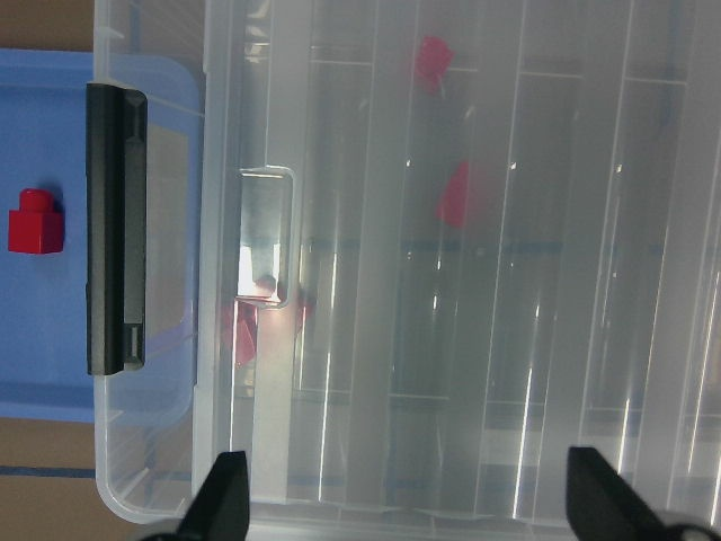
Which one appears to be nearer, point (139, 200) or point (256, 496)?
point (139, 200)

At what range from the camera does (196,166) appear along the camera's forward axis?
1.453 ft

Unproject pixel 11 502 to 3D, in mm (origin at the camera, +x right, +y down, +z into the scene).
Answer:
(-360, 235, 532)

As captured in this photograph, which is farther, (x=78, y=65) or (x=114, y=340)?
(x=78, y=65)

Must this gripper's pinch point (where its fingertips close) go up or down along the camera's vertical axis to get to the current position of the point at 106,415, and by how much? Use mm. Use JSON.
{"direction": "down", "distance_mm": 36}

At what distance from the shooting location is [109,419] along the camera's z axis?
1.130ft

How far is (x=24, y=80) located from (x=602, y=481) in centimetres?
55.9

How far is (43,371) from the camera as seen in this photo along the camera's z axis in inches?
20.25

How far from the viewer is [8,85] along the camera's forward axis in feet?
1.578

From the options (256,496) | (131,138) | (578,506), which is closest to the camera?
(578,506)

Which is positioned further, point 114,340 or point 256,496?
point 256,496

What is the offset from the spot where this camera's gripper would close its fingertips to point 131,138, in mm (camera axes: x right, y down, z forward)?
(-156, -141, 163)

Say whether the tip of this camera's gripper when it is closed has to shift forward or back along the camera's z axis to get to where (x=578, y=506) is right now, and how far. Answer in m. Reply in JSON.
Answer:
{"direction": "back", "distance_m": 0.023}

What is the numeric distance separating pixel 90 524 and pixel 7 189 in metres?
0.344

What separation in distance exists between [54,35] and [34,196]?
148 mm

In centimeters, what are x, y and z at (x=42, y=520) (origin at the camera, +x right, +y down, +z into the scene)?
(-33.0, 25.4, 53.3)

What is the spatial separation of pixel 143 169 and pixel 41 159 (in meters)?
0.232

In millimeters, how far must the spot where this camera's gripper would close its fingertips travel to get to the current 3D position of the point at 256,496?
345

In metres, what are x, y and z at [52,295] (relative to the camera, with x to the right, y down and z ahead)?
(-0.301, 0.022, 0.504)

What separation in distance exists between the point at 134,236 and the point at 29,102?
0.854ft

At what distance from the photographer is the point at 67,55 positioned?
18.17 inches

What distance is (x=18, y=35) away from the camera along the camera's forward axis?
1.556 ft

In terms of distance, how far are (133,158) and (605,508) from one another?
31.3cm

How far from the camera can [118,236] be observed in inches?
12.86

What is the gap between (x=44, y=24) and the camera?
1.550 feet

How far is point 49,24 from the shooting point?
0.472 metres

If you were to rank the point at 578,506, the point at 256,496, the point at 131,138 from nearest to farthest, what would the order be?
the point at 578,506, the point at 131,138, the point at 256,496
